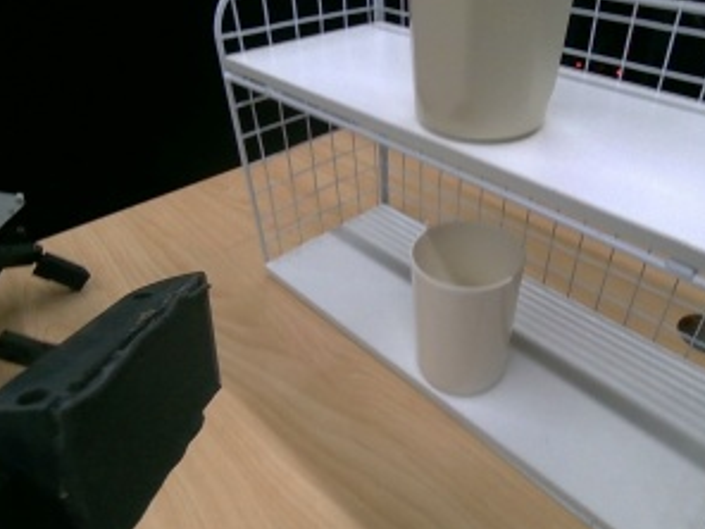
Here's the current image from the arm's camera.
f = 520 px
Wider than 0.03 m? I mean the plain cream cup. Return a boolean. True
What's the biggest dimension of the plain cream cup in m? It's 0.120 m long.
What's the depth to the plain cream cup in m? About 0.303 m.
